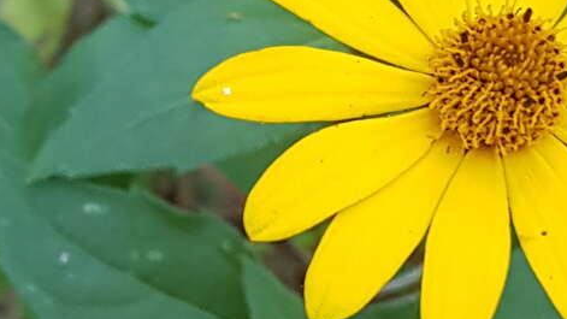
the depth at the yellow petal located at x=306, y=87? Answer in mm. About 209 millimeters
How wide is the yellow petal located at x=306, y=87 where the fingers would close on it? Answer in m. About 0.008 meters
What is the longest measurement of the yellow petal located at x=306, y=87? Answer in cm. About 2.4 centimeters
